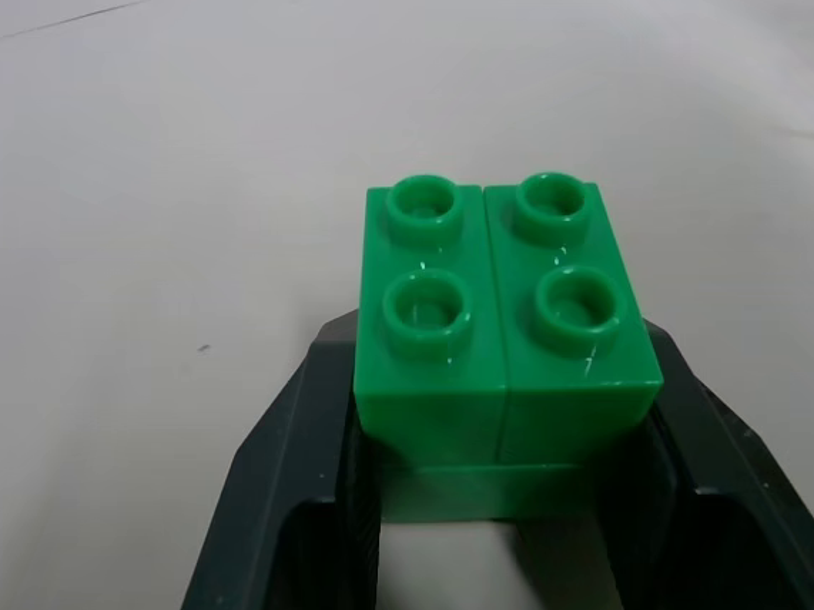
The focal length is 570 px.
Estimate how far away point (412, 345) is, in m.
0.06
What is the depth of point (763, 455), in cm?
6.1
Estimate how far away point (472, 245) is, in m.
0.07
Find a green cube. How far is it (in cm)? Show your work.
Position in the image: (492, 324)
Endpoints: (356, 349), (652, 343)
Apparent size = √((652 − 356)² + (349 − 343)²) = 296 px
True size ≈ 3.3 cm
Distance = focal length × true size / apparent size = 570 × 3.3 / 296 = 6.4 cm
